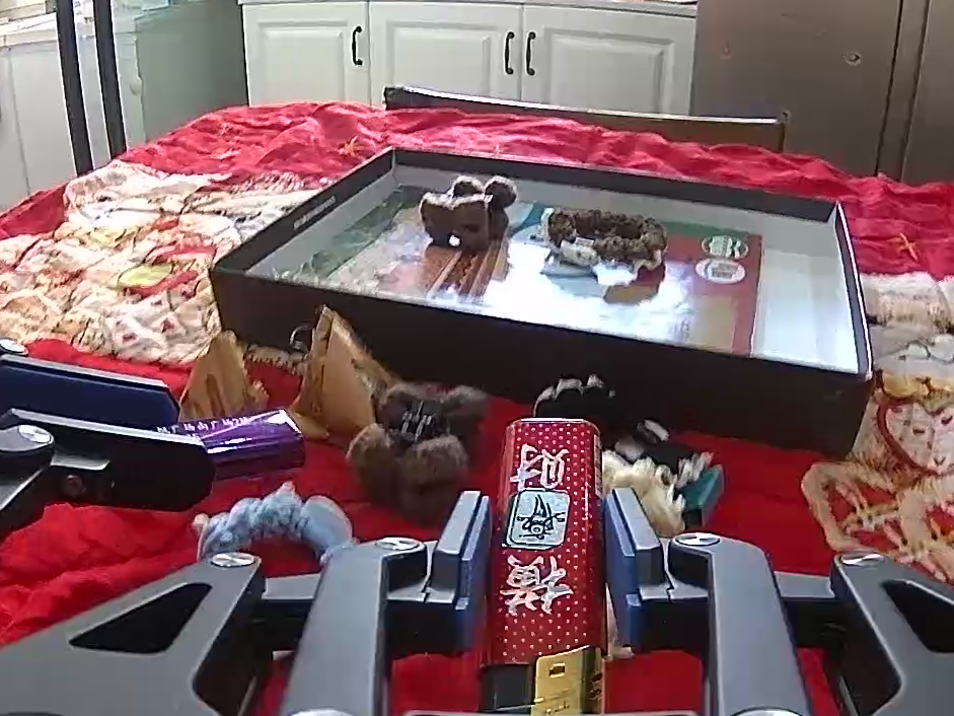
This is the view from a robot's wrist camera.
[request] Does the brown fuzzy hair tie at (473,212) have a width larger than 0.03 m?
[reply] yes
